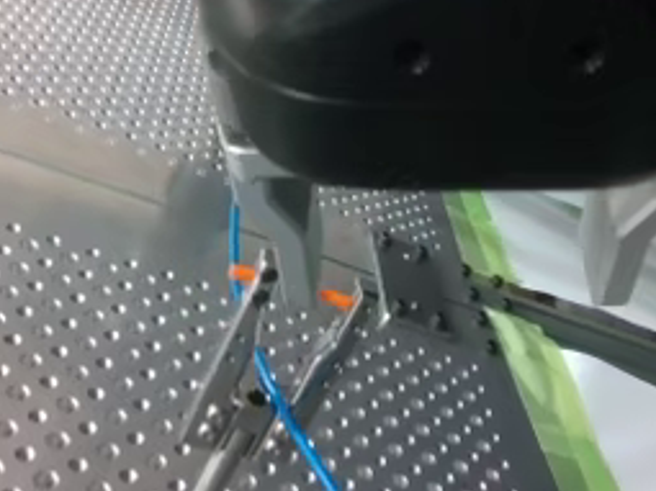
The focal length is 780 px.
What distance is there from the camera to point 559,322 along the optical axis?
0.605 m

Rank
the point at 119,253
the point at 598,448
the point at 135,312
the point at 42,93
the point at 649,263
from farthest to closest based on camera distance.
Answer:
the point at 649,263 > the point at 42,93 > the point at 598,448 > the point at 119,253 > the point at 135,312

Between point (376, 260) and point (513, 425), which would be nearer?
point (513, 425)

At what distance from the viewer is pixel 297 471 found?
0.367 meters

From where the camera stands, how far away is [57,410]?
34.3cm

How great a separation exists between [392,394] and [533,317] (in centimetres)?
19.4

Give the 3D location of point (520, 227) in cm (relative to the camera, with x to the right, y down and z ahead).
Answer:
(18.1, -1.7, 72.0)

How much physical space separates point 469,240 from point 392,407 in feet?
0.814

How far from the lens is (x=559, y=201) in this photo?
824 mm

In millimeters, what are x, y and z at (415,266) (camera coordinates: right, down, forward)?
(64, 15, 566)

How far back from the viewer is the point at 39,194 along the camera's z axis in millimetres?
457

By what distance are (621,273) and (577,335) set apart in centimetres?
46.7

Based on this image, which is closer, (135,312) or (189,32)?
(135,312)

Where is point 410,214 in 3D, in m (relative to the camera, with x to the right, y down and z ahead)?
(0.068, -0.025, 0.640)

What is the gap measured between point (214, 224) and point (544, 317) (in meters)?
0.267

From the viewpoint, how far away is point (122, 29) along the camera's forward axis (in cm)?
68.7

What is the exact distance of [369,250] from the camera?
56.2cm

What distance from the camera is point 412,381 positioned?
46.2 cm

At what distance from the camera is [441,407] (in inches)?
17.77

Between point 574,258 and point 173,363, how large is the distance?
45.0 centimetres

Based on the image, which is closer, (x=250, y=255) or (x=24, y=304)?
(x=24, y=304)

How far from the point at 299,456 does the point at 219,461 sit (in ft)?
0.515

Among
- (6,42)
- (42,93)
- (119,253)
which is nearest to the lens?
(119,253)
